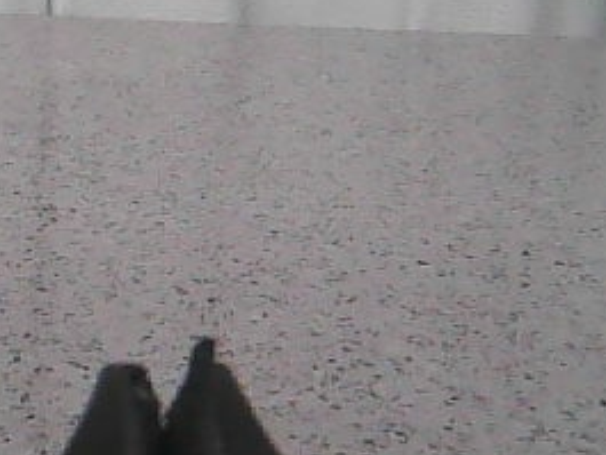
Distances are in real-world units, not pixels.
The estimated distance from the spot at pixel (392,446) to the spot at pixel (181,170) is 17.2 centimeters.
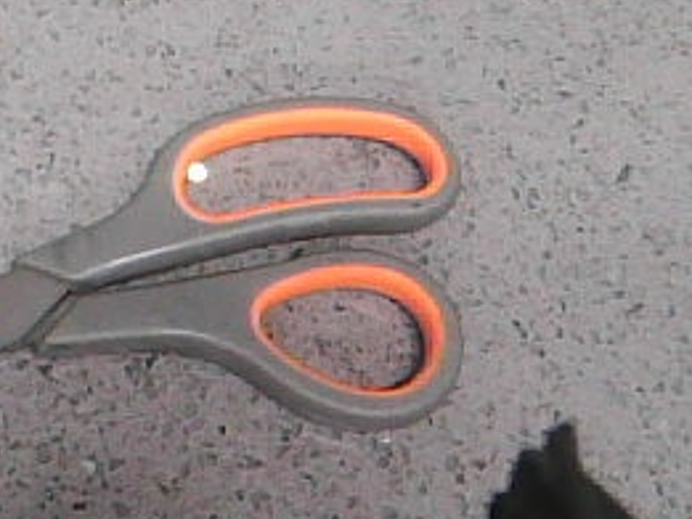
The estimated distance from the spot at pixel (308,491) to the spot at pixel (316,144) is 8.4 centimeters.
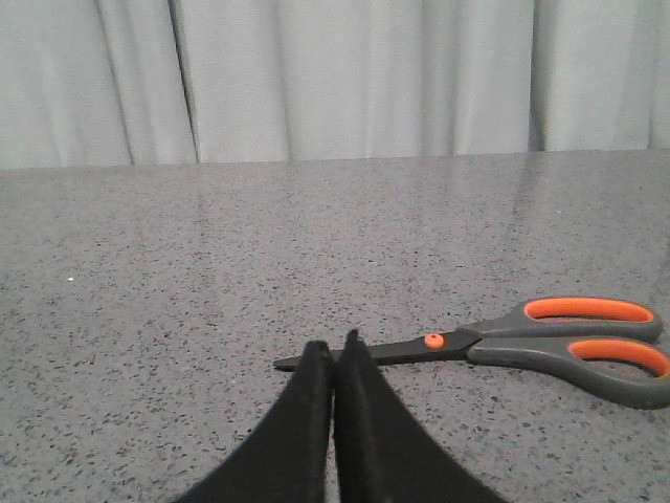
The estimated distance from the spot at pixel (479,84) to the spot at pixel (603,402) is 44.0 centimeters.
